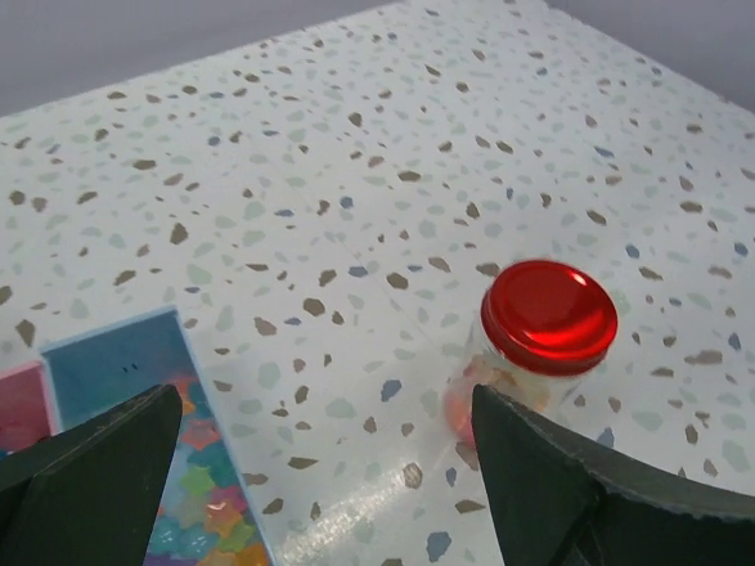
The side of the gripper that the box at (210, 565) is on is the left.
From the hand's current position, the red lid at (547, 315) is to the right.
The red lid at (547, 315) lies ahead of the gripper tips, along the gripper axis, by 8 centimetres.
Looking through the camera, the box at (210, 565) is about 27 centimetres away.
